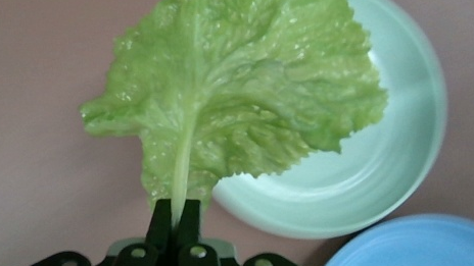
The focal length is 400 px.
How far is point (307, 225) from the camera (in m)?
0.297
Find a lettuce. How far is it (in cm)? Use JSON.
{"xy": [247, 73], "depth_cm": 16.4}
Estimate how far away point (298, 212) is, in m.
0.302
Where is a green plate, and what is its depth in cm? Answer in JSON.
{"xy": [332, 195], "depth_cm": 30.7}
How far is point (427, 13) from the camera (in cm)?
33.4
